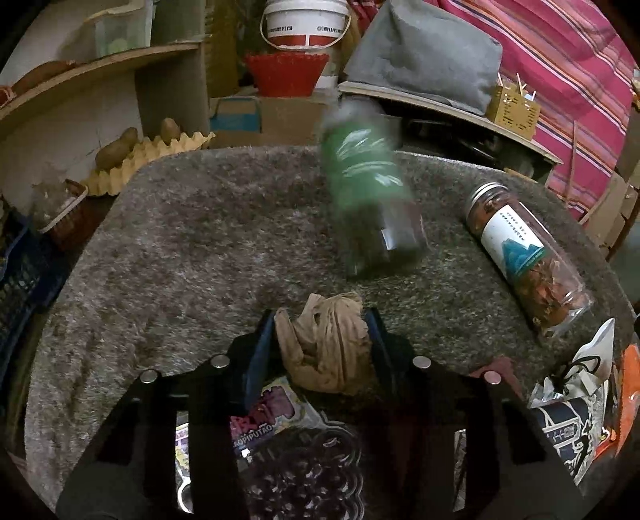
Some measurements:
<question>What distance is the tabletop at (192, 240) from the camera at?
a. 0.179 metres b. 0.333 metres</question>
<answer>a.</answer>
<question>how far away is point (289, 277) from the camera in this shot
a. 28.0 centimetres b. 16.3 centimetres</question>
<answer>b.</answer>
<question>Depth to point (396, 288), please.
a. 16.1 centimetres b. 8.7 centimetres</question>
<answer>a.</answer>
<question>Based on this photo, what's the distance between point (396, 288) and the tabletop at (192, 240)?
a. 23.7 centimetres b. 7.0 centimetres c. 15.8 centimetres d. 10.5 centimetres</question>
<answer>c.</answer>
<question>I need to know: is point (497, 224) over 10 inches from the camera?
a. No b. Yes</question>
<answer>a.</answer>
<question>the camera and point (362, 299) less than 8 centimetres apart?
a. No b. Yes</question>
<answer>a.</answer>
